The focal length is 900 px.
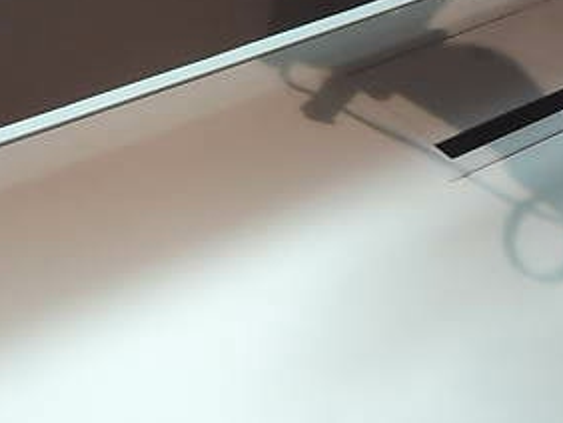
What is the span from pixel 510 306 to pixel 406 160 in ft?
0.36

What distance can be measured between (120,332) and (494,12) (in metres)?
0.39

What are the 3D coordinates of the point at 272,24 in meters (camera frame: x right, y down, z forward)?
(-0.006, -0.114, 0.556)

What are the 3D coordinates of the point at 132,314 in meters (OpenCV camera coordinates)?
(-0.070, 0.049, 0.427)

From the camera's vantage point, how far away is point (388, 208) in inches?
19.84

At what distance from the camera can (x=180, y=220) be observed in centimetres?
47.6

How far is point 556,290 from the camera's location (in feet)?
1.56

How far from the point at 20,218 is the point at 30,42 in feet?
0.30

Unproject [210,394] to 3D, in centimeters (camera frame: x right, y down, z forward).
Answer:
(-3.1, 8.1, 40.1)

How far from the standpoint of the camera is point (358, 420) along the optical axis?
0.40 meters

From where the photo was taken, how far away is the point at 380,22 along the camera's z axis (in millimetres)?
638

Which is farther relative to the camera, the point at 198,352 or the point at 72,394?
the point at 198,352

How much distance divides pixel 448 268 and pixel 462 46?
0.21 m

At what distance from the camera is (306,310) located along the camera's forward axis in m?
0.44

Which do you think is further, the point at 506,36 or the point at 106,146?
the point at 506,36

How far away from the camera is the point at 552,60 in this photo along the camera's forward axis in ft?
2.06

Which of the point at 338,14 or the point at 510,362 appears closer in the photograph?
the point at 510,362

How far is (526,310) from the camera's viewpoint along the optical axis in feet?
1.53

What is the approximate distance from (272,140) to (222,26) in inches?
2.88

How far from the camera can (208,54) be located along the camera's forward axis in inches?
21.24

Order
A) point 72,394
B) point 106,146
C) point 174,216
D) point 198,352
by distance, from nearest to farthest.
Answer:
point 72,394 < point 198,352 < point 174,216 < point 106,146

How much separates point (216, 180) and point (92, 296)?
0.352 ft

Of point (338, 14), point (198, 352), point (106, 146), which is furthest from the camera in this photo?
point (338, 14)
